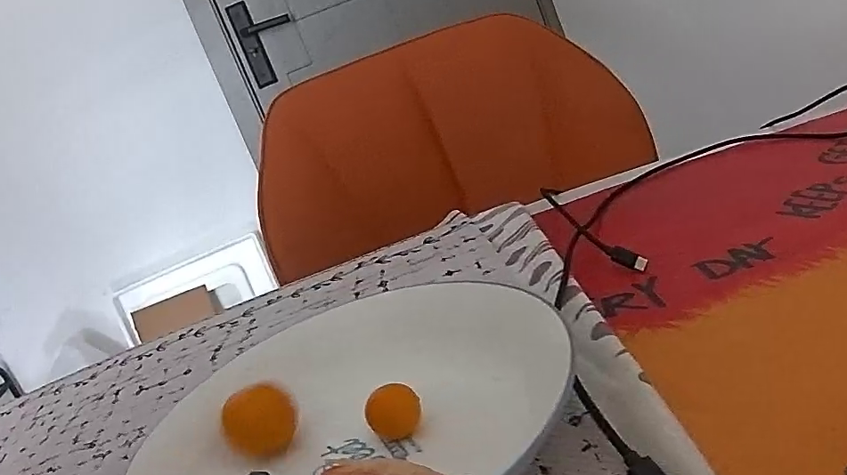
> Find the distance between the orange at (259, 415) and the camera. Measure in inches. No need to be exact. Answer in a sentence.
In this image, the depth of the orange at (259, 415) is roughly 12 in.
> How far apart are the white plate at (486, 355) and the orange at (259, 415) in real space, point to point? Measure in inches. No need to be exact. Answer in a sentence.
The white plate at (486, 355) and the orange at (259, 415) sit about 4 in from each other.
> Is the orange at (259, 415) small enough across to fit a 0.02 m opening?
nope
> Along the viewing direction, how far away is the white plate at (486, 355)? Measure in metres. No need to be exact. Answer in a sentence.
The range from the camera to the white plate at (486, 355) is 0.30 m.
